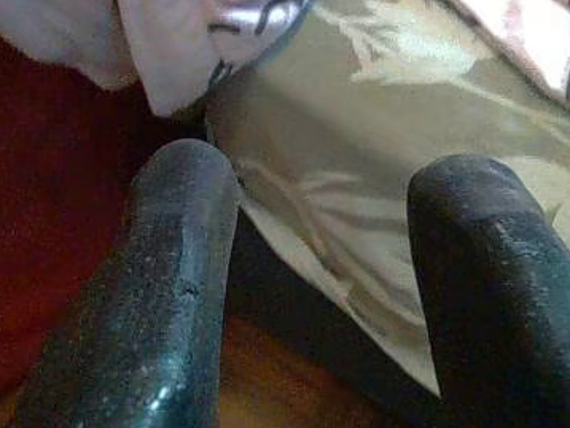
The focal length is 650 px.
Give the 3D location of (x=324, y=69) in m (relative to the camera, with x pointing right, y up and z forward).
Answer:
(0.021, 0.079, 0.349)

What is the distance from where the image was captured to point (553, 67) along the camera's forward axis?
324 millimetres

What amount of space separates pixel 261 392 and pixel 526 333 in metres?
0.630

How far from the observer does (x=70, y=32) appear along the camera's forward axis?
1.110 feet

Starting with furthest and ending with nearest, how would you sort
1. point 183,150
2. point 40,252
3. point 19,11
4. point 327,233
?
1. point 40,252
2. point 327,233
3. point 19,11
4. point 183,150

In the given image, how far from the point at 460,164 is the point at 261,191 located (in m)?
0.347

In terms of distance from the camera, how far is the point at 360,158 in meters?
0.362

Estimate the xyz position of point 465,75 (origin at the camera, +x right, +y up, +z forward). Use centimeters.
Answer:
(9.4, 7.2, 33.3)

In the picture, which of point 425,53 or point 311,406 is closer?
point 425,53

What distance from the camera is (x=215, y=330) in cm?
7.1

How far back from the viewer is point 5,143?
44.0 cm

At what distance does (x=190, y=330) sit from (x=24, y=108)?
415 mm

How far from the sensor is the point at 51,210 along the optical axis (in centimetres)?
51.9

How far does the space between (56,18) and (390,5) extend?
17.9 centimetres

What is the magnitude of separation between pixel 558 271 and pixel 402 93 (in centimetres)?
28.3

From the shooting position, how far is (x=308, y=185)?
40.4 centimetres

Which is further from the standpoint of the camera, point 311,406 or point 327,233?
point 311,406

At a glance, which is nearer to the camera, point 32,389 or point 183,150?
point 32,389

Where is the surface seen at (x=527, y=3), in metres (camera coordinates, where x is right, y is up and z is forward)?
(0.128, 0.111, 0.335)

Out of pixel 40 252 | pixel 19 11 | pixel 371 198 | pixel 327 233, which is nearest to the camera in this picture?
pixel 19 11

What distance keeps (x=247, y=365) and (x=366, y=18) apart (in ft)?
1.431

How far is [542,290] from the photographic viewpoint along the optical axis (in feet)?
0.216

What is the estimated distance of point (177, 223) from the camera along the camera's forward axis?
76 millimetres
